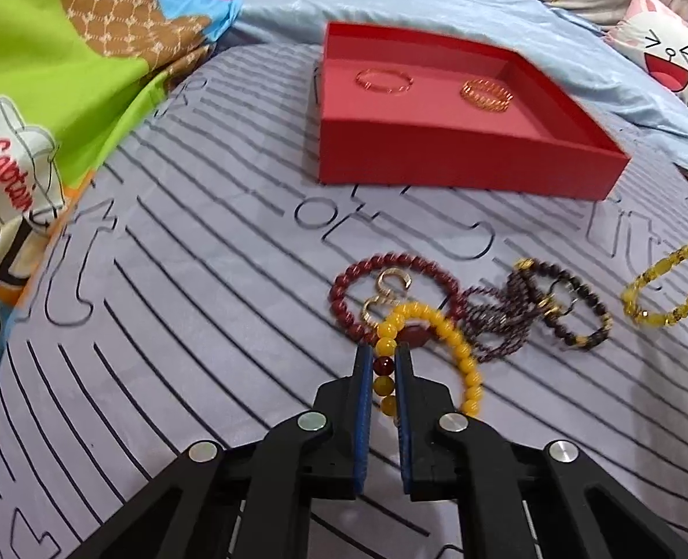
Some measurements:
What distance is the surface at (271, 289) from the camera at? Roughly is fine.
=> It's roughly 179 mm from the lens.
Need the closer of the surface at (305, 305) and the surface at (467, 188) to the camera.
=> Going with the surface at (305, 305).
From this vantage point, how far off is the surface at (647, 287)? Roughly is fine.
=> Roughly 195 mm.
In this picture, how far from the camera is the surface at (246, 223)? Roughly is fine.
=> Estimated at 203 mm.
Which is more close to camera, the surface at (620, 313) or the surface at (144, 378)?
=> The surface at (144, 378) sits closer.
